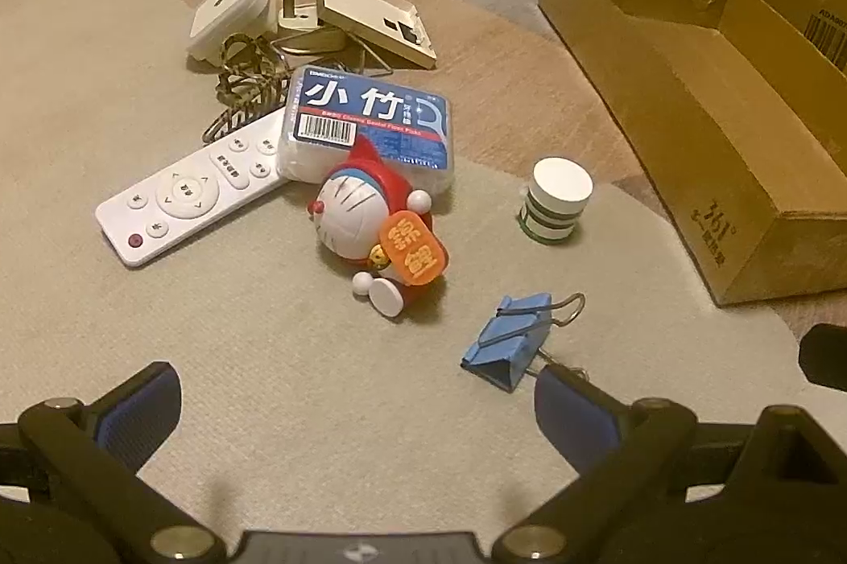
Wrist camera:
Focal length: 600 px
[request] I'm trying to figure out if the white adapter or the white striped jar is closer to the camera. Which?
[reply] The white striped jar, by the look of it.
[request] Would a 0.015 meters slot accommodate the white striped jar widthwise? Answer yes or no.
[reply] No.
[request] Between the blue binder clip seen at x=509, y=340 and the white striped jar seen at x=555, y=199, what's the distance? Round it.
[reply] I'd say 0.08 meters.
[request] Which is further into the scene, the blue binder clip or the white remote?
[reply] The white remote, it's more distant.
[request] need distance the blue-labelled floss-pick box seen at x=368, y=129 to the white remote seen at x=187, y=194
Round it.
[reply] About 0.09 meters, straight-line.
